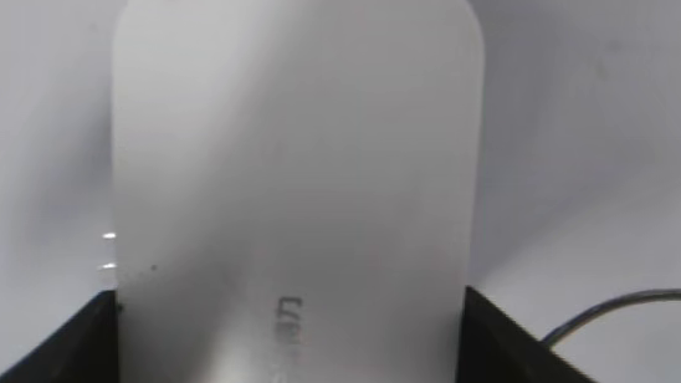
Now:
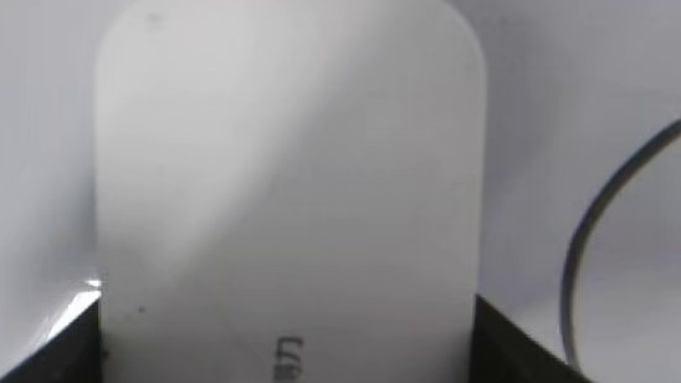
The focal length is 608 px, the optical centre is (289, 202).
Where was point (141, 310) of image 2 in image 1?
moved
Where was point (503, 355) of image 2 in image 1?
on the gripper
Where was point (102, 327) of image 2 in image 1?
on the gripper
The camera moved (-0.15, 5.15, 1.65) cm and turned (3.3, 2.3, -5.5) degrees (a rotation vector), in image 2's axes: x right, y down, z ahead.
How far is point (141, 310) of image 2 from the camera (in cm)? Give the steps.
Match in image 1: it moved, so can't triangulate
Depth ≈ 9.9 cm
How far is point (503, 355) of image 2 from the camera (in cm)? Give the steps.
Match in image 1: it moves with the camera, so can't triangulate
Depth ≈ 9.2 cm
